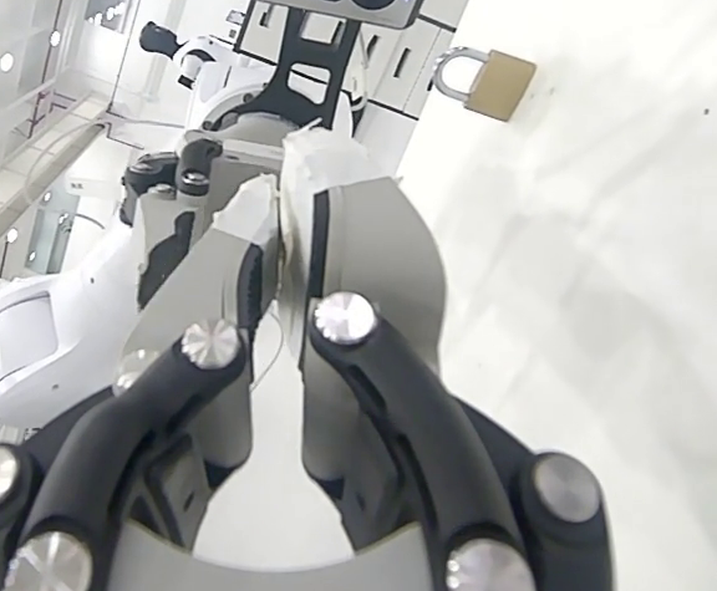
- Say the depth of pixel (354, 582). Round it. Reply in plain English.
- About 7 cm.
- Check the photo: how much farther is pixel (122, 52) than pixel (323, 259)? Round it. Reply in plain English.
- It's 564 cm deeper.
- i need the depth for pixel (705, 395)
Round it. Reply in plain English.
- That's 25 cm.
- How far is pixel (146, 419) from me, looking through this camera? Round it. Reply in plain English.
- It's 8 cm away.
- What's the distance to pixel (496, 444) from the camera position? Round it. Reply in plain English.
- Close to 9 cm.
